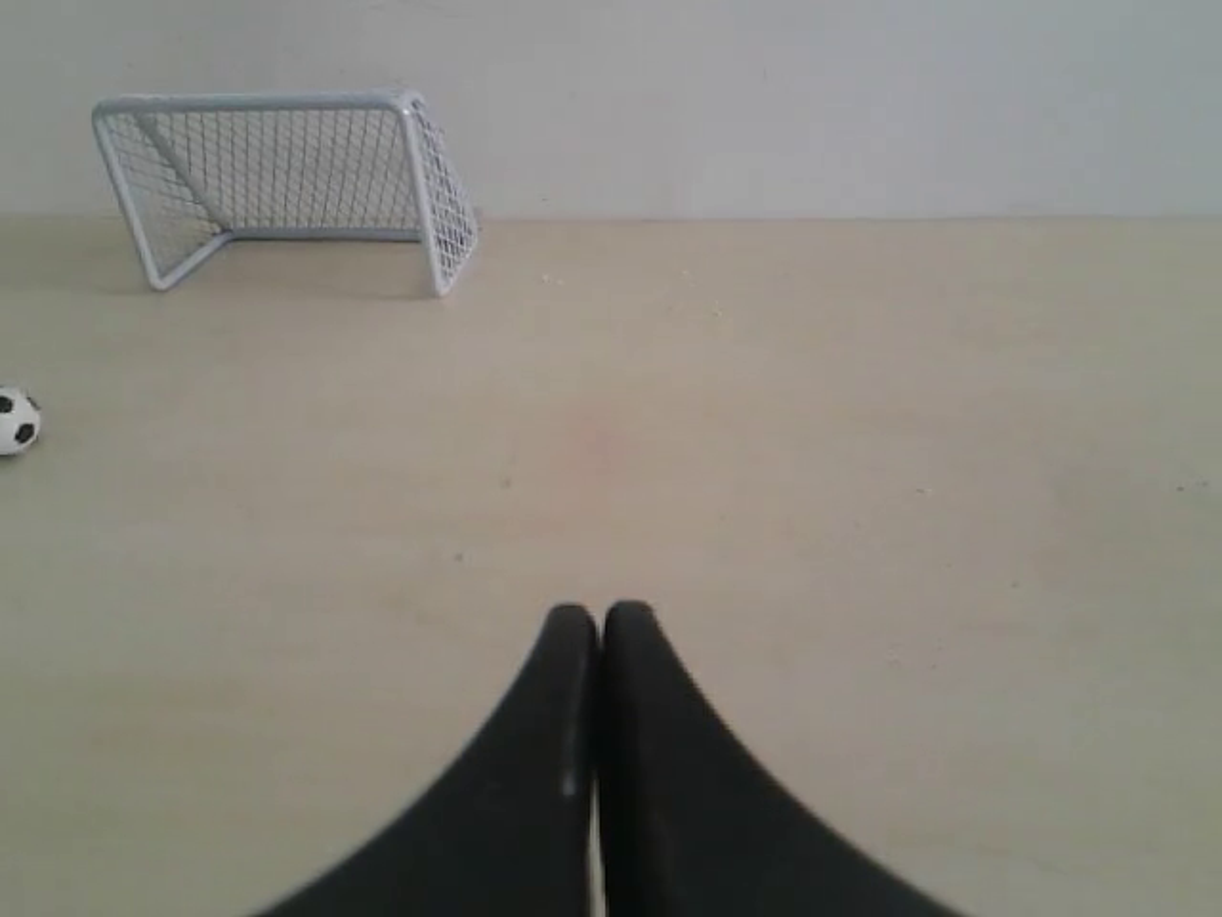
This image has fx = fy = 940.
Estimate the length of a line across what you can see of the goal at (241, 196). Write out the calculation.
Real size ≈ 21.4 cm
Edges: (117, 199), (464, 192)
Size in pixels = √((464 - 117)² + (199 - 192)²) = 347 px
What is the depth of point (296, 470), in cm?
45.1
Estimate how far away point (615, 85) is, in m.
0.607
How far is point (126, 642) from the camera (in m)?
0.369
